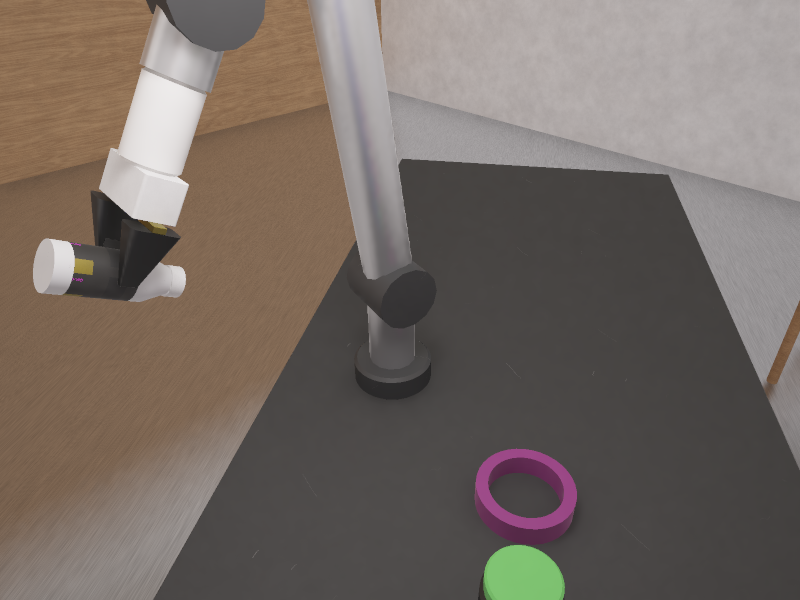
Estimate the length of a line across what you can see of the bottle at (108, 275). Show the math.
Real size ~ 4.2 cm
Opposite edges: (106, 298), (112, 249)
Size in the image = sqrt((112 - 106)**2 + (298 - 249)**2) = 49 px
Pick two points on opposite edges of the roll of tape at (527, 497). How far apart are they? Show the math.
Real size ~ 10.0 cm
Opposite edges: (475, 497), (576, 497)
Size in the image = 576 - 475 = 101 px
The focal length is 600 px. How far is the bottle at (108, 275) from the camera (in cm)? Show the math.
Depth = focal length * real size / size in the image = 600 * 4.2 / 49 = 51.4 cm
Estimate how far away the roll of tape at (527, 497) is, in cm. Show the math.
Depth = focal length * real size / size in the image = 600 * 10.0 / 101 = 59.4 cm
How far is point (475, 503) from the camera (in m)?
0.62
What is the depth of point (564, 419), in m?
0.72
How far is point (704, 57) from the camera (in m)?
2.80
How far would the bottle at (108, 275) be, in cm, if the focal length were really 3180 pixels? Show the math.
Depth = focal length * real size / size in the image = 3180 * 4.2 / 49 = 272.6 cm
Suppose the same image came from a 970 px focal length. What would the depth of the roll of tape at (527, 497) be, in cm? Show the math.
Depth = focal length * real size / size in the image = 970 * 10.0 / 101 = 96.0 cm
